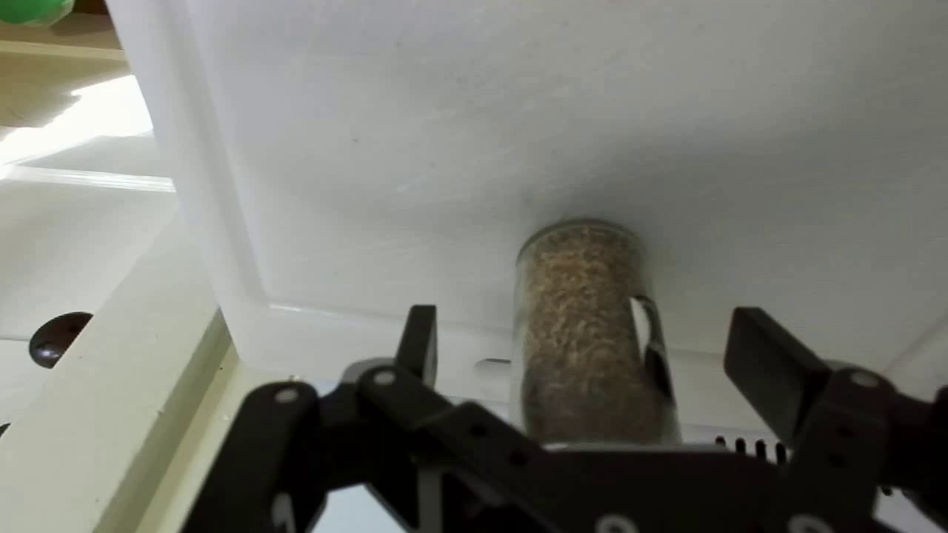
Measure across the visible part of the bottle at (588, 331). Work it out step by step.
Physical span: about 3.9 cm
Endpoints: (515, 331), (661, 331)
Span in pixels = 661 - 515 = 146 px
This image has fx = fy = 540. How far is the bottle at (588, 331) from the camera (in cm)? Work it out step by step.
Depth = focal length * physical span / span in pixels = 540 * 3.9 / 146 = 14.4 cm
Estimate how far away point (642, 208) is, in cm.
16.5
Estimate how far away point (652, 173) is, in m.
0.156
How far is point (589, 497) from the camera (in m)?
0.074
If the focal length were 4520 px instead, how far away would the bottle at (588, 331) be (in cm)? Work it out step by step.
Depth = focal length * physical span / span in pixels = 4520 * 3.9 / 146 = 120.7 cm
